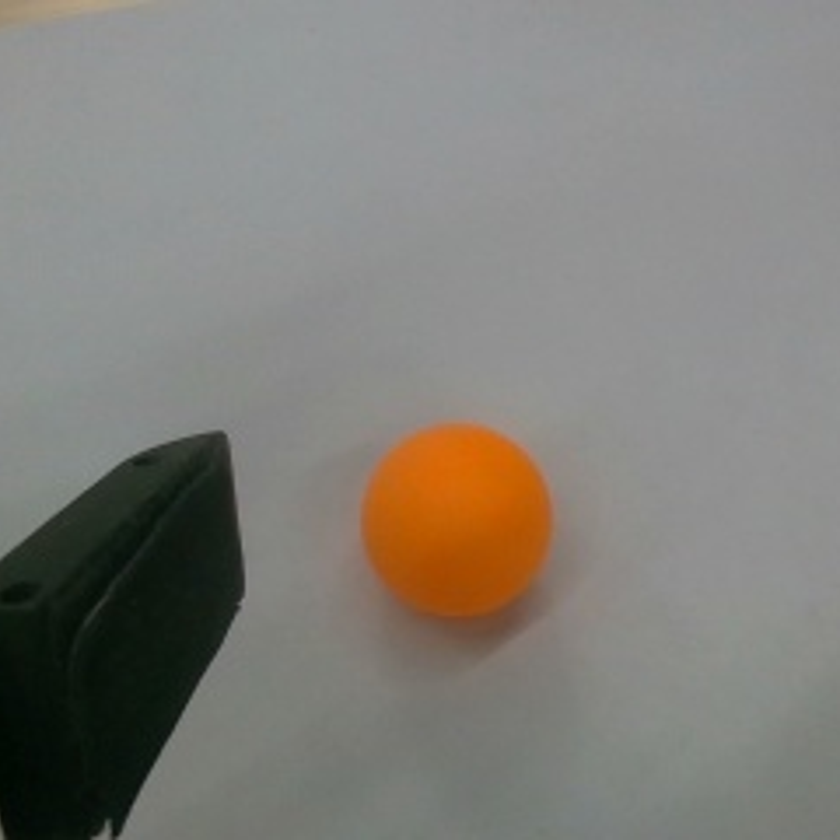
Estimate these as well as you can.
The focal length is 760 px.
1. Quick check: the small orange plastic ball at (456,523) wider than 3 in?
no
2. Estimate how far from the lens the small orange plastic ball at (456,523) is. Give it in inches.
~5.7 in
